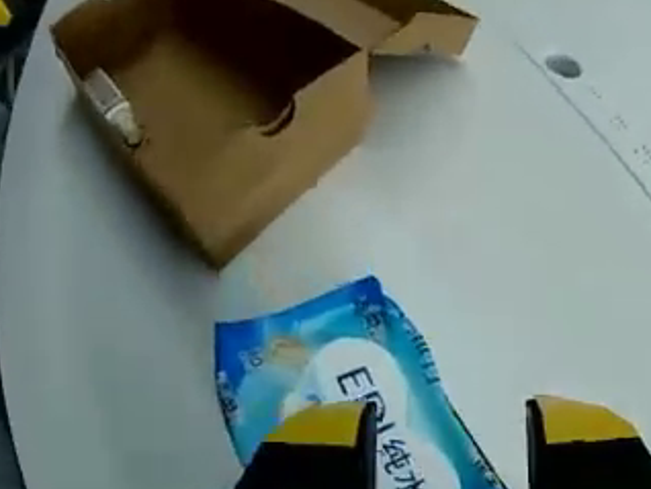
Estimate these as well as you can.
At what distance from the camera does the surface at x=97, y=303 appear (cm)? 29.1 centimeters
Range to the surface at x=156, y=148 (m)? 0.346 meters
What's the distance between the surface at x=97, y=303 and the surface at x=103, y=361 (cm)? 4.3 centimeters
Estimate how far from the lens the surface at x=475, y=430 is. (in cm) 23.1 centimeters
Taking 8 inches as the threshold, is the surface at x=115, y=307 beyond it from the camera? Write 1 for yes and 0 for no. 1
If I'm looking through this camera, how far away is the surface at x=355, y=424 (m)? 0.096 meters
